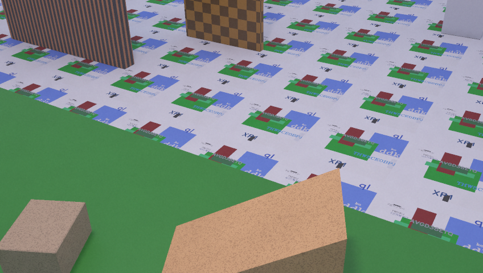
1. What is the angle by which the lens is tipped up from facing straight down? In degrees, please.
58
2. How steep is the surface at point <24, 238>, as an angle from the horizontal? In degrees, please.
0
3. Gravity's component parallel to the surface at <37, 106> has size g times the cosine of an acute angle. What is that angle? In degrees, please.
90
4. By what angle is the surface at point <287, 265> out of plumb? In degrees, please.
0
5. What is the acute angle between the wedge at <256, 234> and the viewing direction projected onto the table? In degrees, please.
83
